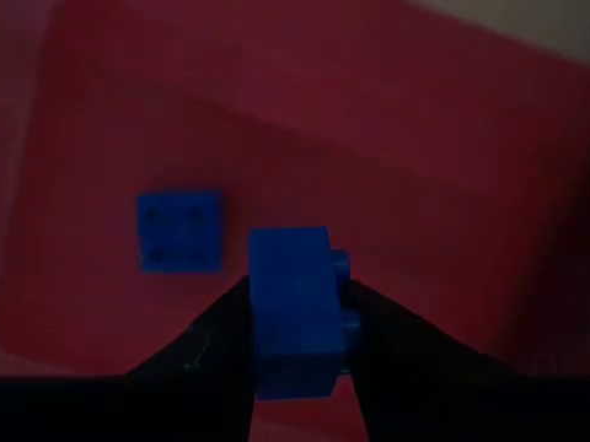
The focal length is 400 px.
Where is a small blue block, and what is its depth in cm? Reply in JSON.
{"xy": [293, 313], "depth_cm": 8.6}
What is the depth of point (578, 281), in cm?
19.0
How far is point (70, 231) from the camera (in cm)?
18.1
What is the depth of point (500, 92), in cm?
17.3
